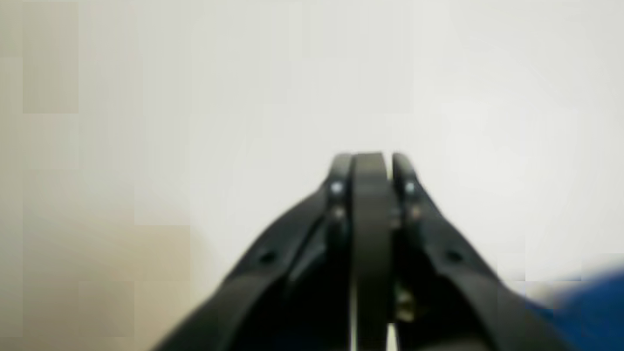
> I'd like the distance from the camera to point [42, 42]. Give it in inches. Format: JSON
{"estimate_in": 11.0}
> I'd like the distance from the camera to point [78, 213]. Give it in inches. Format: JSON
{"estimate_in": 9.5}
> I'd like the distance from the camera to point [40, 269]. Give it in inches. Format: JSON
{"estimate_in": 9.4}
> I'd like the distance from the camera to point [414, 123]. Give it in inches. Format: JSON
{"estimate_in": 7.8}
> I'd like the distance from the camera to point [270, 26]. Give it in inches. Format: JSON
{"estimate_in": 9.2}
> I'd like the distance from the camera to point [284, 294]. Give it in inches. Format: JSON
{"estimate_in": 3.2}
